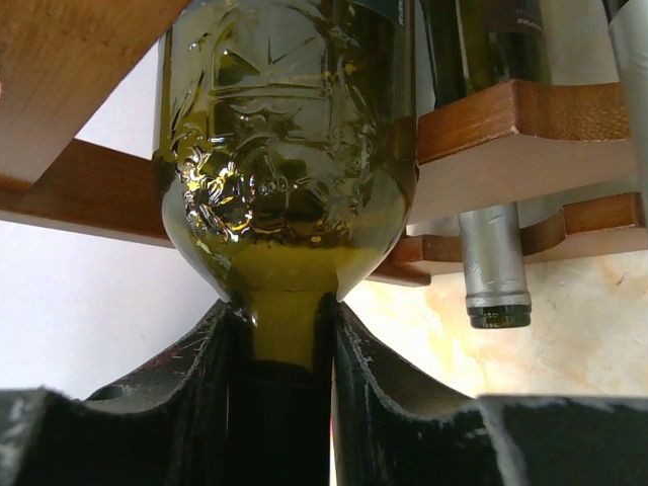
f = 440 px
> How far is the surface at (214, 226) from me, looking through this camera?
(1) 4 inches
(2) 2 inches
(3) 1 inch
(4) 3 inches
(1) 4 inches
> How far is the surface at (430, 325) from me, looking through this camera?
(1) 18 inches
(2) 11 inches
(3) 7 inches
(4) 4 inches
(2) 11 inches
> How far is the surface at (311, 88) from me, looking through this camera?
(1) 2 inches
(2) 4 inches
(2) 4 inches
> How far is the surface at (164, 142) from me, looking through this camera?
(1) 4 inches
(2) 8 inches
(1) 4 inches
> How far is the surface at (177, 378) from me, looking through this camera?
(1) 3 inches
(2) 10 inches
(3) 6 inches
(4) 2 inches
(1) 3 inches
